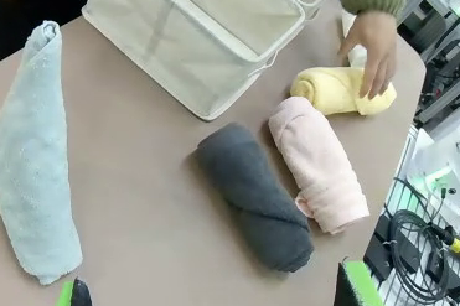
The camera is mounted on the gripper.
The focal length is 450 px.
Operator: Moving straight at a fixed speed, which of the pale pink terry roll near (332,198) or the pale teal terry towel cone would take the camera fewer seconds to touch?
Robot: the pale teal terry towel cone
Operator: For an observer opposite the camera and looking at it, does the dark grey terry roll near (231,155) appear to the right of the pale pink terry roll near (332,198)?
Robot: yes
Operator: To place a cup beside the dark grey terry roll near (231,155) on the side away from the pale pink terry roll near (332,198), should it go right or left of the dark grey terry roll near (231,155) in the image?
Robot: left
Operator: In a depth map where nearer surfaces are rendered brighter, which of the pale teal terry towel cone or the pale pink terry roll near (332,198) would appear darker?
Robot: the pale pink terry roll
